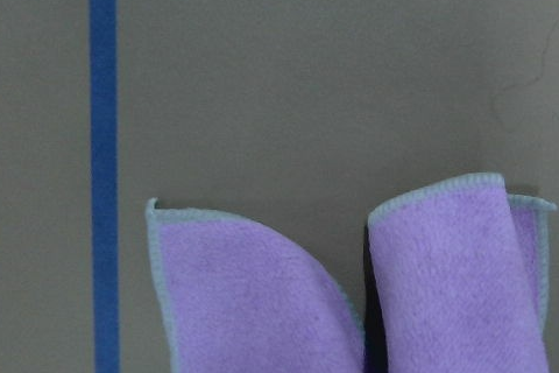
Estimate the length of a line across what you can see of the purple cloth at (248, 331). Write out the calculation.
Actual size ≈ 7.3 cm
Endpoints: (170, 346), (351, 312)
Size in pixels = sqrt((351 - 170)^2 + (346 - 312)^2) = 184 px
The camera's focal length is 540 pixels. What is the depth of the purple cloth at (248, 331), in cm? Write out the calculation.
Depth = focal length * actual size / size in pixels = 540 * 7.3 / 184 = 21.4 cm
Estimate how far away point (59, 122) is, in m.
0.208
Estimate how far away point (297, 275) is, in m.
0.200
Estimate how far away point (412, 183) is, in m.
0.222
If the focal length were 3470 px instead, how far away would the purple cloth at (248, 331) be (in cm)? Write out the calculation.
Depth = focal length * actual size / size in pixels = 3470 * 7.3 / 184 = 137.7 cm
